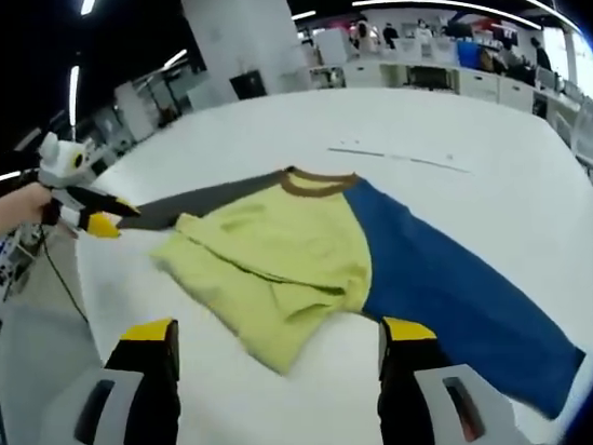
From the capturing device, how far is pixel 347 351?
0.18 meters

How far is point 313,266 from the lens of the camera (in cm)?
24.9

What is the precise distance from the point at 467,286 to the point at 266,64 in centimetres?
296.6

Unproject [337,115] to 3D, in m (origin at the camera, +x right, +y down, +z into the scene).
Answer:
(0.128, -0.323, 0.630)

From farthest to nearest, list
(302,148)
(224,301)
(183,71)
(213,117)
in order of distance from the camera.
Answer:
1. (183,71)
2. (213,117)
3. (302,148)
4. (224,301)

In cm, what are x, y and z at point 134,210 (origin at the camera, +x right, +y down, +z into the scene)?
(-24.7, -1.9, 28.7)

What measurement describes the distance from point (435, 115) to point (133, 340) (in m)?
0.73

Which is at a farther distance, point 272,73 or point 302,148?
point 272,73

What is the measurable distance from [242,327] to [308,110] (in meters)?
0.73

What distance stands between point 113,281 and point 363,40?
4.86m

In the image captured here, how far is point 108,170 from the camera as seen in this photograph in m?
1.20

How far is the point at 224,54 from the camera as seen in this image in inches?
92.77

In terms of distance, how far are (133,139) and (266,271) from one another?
5766 mm

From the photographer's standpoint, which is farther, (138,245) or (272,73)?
(272,73)

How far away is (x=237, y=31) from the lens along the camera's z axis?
80.57 inches

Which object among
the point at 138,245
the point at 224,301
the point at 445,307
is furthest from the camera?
the point at 138,245

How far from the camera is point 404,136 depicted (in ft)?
1.45

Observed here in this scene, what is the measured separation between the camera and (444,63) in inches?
54.99

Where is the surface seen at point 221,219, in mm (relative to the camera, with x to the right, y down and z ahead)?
(-120, -4, 358)

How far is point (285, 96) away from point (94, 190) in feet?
3.29

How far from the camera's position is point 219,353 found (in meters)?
0.20

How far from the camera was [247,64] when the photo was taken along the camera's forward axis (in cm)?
233.0

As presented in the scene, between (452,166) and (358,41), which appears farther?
(358,41)
